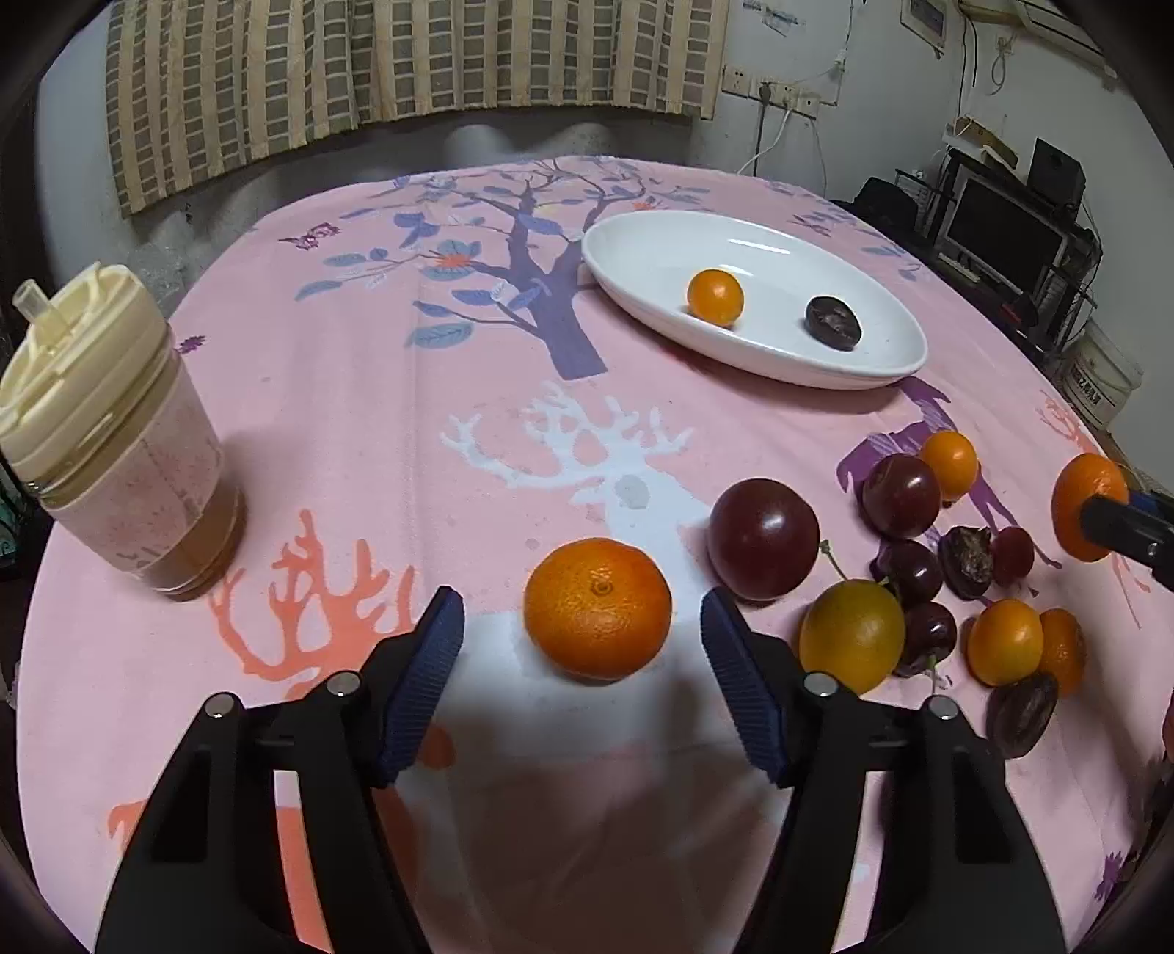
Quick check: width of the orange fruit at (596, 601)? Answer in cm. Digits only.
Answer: 4.2
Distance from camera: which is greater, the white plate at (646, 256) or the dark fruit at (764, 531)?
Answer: white plate
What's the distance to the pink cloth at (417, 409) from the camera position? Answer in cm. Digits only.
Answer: 20.1
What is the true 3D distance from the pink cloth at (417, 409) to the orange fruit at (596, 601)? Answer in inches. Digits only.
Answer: 5.3
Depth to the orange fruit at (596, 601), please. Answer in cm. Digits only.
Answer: 11.8
